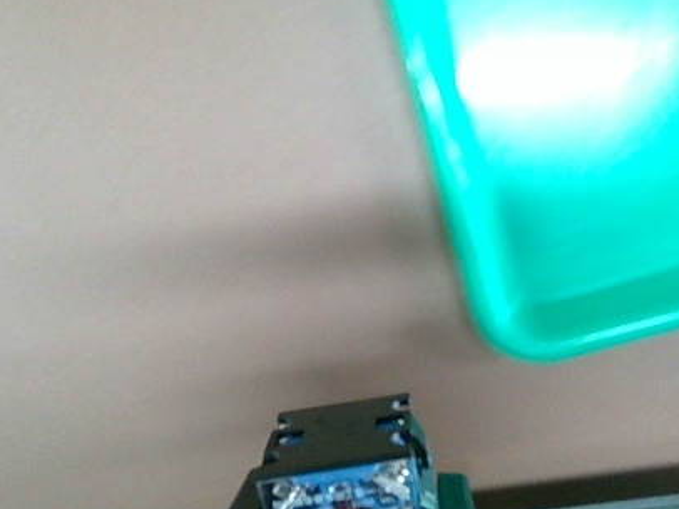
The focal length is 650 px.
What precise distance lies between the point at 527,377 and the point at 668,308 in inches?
2.77

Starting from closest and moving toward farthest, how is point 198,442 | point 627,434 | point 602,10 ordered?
1. point 602,10
2. point 627,434
3. point 198,442

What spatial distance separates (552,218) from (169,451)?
0.713ft

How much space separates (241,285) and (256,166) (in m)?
0.06

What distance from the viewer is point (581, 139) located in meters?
0.27

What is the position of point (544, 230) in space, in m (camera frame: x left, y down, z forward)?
(-0.091, -0.011, 0.282)

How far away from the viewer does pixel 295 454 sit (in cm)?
13.8

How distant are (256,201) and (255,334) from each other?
6.2cm

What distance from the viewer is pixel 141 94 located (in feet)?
0.99

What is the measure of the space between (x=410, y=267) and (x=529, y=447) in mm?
104

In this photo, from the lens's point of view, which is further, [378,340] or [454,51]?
[378,340]

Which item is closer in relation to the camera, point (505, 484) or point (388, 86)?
point (388, 86)

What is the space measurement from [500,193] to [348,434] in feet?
0.56

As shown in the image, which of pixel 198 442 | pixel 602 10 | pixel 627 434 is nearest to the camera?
pixel 602 10

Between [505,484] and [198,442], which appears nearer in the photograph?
[505,484]

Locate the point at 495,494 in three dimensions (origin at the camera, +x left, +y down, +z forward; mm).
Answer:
(-76, 117, 305)

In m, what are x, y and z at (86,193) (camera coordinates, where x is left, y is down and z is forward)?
(0.117, -0.028, 0.313)

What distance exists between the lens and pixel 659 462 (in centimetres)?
28.9

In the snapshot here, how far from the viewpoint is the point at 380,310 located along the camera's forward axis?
29.9 centimetres

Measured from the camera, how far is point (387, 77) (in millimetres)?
282

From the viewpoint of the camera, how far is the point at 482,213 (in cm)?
26.9

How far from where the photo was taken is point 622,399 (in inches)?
11.33

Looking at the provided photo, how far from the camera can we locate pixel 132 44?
0.980ft
